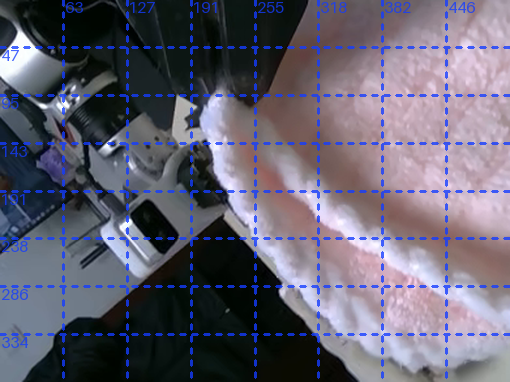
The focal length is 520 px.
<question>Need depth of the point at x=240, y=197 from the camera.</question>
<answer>The camera sees the point at x=240, y=197 at a depth of 126 mm.</answer>
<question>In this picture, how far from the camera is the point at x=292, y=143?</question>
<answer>The point at x=292, y=143 is at a depth of 128 mm.</answer>
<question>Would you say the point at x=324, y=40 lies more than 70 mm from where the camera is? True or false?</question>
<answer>True</answer>
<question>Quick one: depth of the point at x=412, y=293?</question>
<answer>The point at x=412, y=293 is at a depth of 124 mm.</answer>
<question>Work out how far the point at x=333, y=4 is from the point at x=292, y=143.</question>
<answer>As the crow flies, the point at x=333, y=4 to the point at x=292, y=143 is 38 mm.</answer>
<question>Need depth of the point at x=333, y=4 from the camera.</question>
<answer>From the lens, the point at x=333, y=4 is about 130 mm away.</answer>
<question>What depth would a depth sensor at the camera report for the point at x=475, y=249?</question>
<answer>Looking through the camera, the point at x=475, y=249 is about 117 mm away.</answer>
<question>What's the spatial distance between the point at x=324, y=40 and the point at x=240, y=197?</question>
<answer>Going straight from the point at x=324, y=40 to the point at x=240, y=197 covers 46 mm.</answer>
